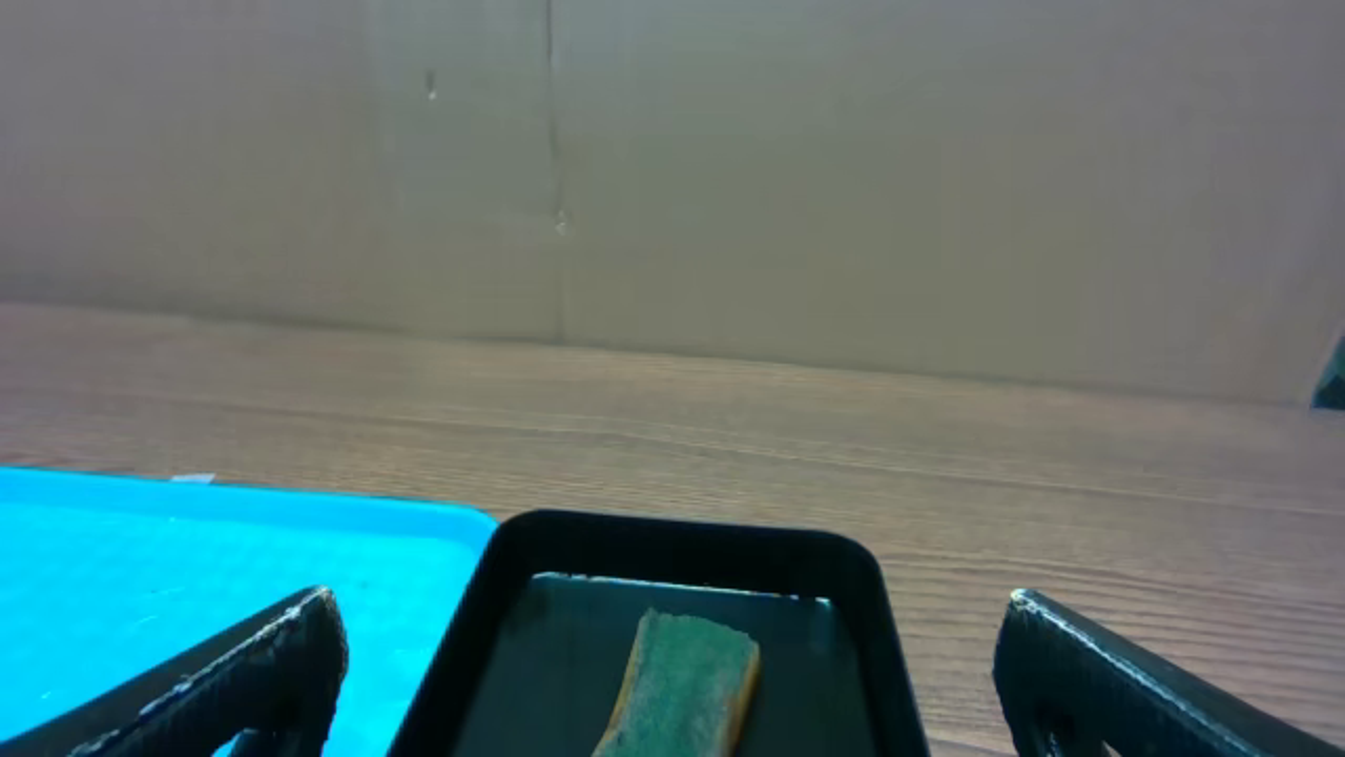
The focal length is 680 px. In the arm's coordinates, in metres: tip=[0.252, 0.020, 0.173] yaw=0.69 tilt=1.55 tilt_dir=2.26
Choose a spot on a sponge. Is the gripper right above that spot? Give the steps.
Sponge: pixel (694, 665)
Spot straight below the gripper: below the image
Offset right in the image ≈ 0.017 m
Offset up in the image ≈ 0.130 m
Image right, in the arm's axes = (cos(yaw), sin(yaw)) = (cos(0.69), sin(0.69)) = (0.771, 0.637)
Image up, in the arm's axes = (-sin(yaw), cos(yaw)) = (-0.637, 0.771)
Move = offset right × image right + offset up × image up = 0.017 × (0.771, 0.637) + 0.130 × (-0.637, 0.771) = (-0.070, 0.111) m
New position = tip + move = (0.252, 0.020) + (-0.070, 0.111) = (0.182, 0.131) m
Length of the move = √((-0.070)² + 0.111²) = 0.131 m
Lined up (within 0.02 m)? 0.131 ≥ 0.02, so no
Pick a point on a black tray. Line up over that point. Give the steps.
Black tray: pixel (515, 697)
Spot straight below the gripper: below the image
Offset right in the image ≈ -0.059 m
Offset up in the image ≈ 0.133 m
Image right, in the arm's axes = (cos(yaw), sin(yaw)) = (cos(0.69), sin(0.69)) = (0.771, 0.637)
Image up, in the arm's axes = (-sin(yaw), cos(yaw)) = (-0.637, 0.771)
Move = offset right × image right + offset up × image up = -0.059 × (0.771, 0.637) + 0.133 × (-0.637, 0.771) = (-0.130, 0.065) m
New position = tip + move = (0.252, 0.020) + (-0.130, 0.065) = (0.122, 0.085) m
Length of the move = √((-0.130)² + 0.065²) = 0.145 m
Lined up to begin with (within 0.02 m)? 0.145 ≥ 0.02, so no
